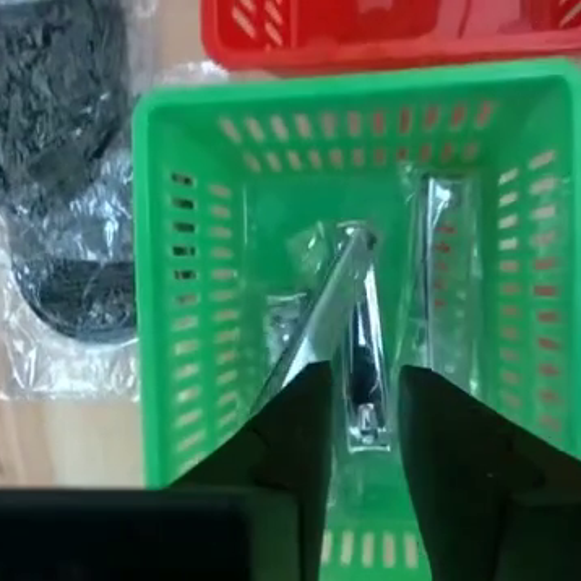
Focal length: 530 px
Query: Does the end effector have to travel left to line up with the red basket at pixel (x=276, y=34)?
Result: yes
Query: Does the end effector have to travel left to line up with the green basket at pixel (x=273, y=156)?
Result: yes
Query: Based on the wrist camera, what up or down move of the end effector aligns it with the red basket at pixel (x=276, y=34)? Roughly is fine. Use a full sentence.
Result: To bring the jaws onto the red basket at pixel (x=276, y=34) vertically in the wrist view, the gripper should travel 0.07 m up.
